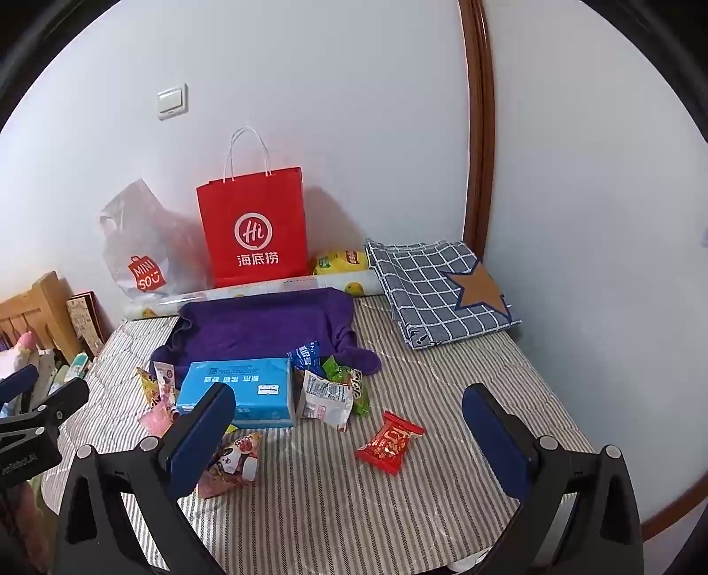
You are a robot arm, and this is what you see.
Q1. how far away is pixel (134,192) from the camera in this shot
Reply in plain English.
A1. The distance from the camera to pixel (134,192) is 15.5 inches.

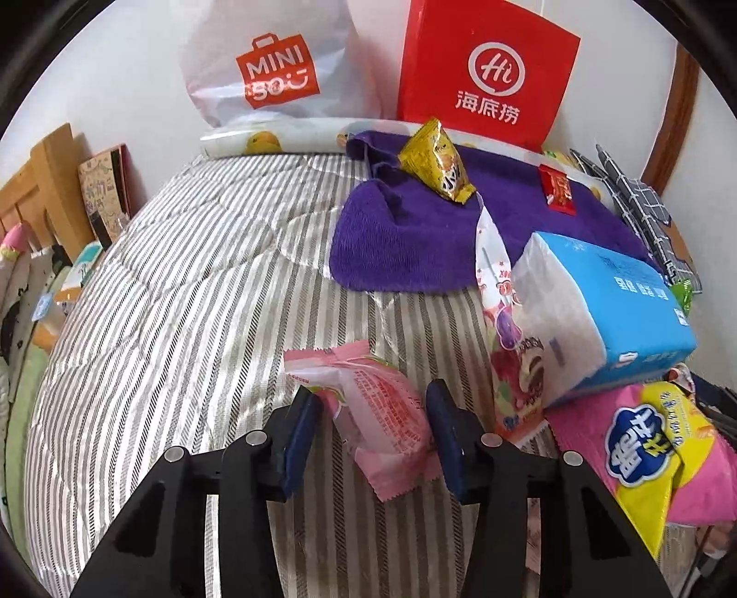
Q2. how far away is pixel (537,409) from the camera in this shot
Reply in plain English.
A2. The distance from the camera to pixel (537,409) is 4.6 inches.

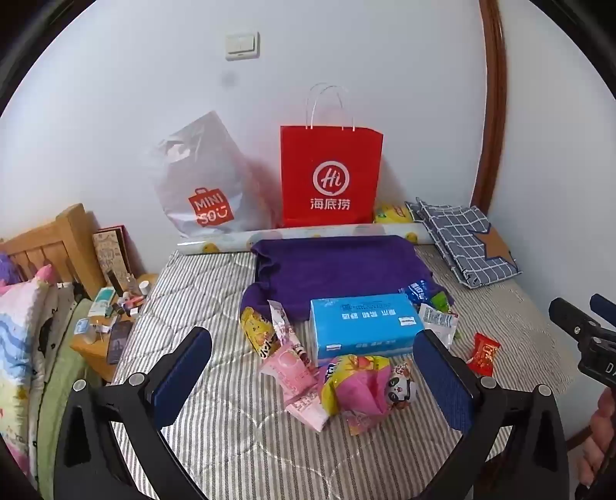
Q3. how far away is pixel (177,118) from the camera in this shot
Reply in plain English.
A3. The distance from the camera to pixel (177,118) is 18.9 inches.

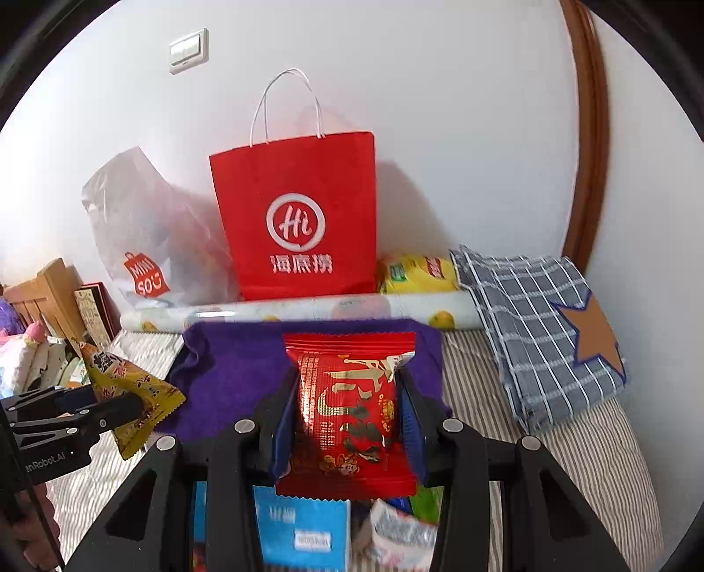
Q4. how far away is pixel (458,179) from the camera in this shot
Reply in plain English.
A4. The distance from the camera to pixel (458,179) is 16.8 inches.

